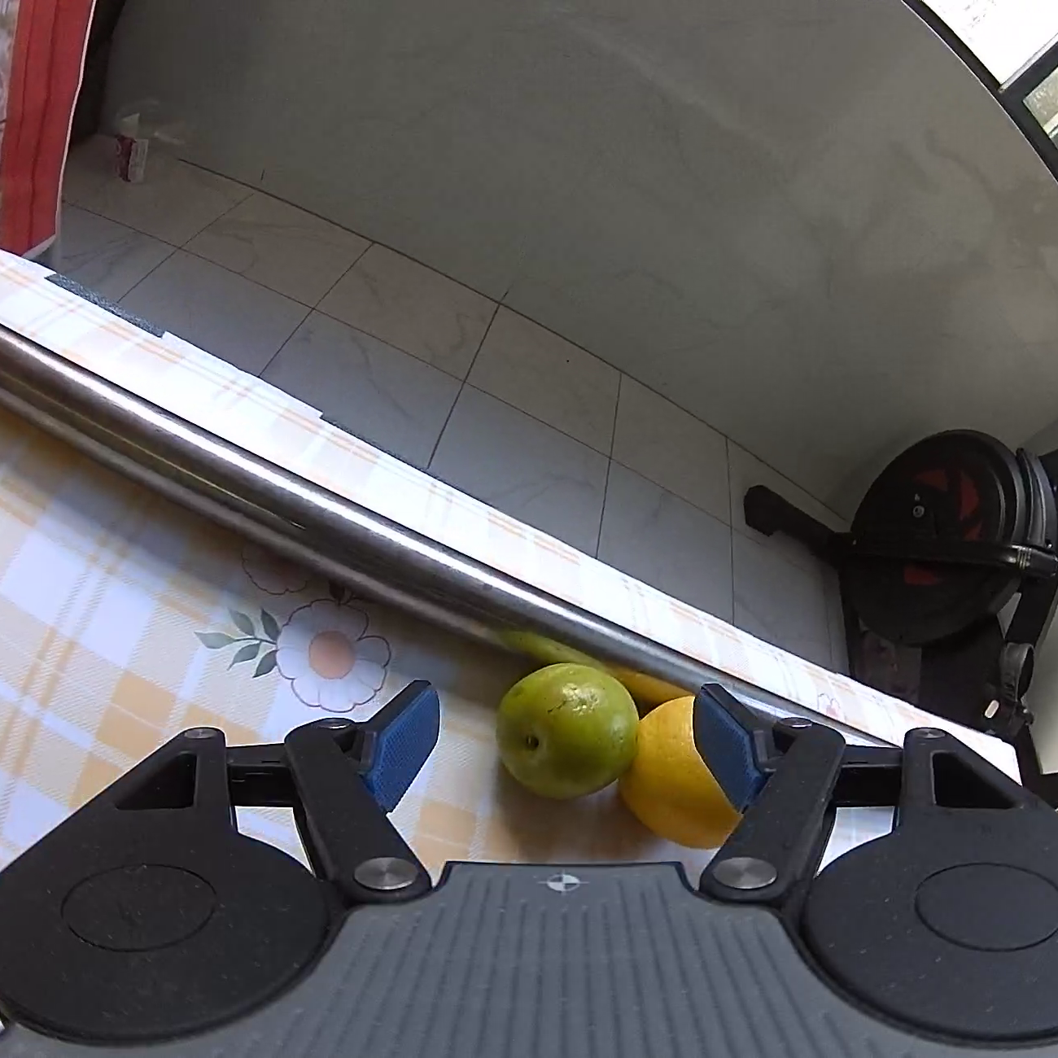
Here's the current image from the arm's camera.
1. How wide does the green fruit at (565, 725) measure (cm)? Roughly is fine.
Approx. 5 centimeters.
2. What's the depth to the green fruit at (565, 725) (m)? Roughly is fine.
Approx. 0.18 meters.
